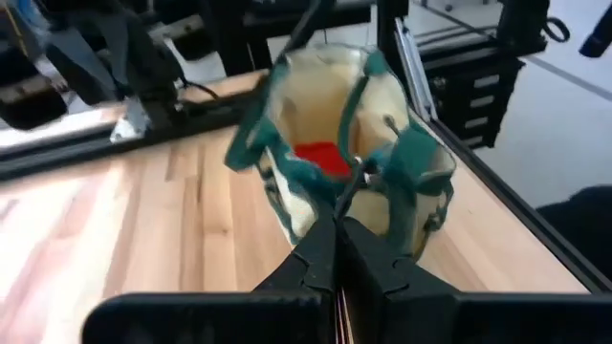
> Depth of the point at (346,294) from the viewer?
It's roughly 90 millimetres from the lens.
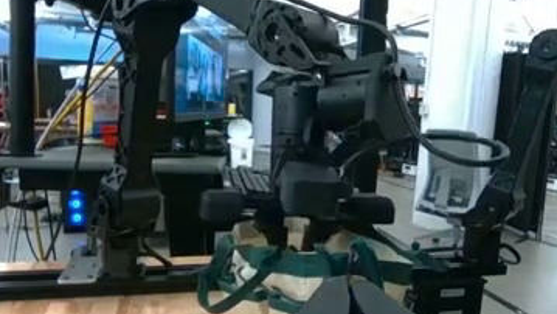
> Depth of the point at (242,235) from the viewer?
It's roughly 480 millimetres from the lens.
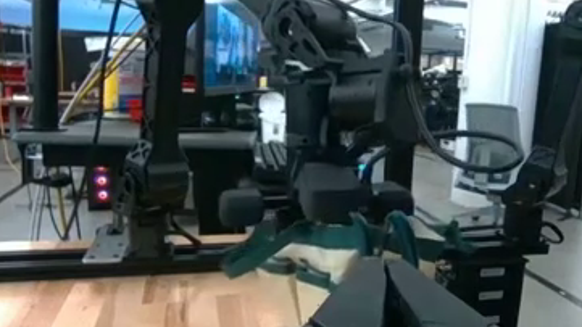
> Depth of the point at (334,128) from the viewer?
It's roughly 477 millimetres from the lens.
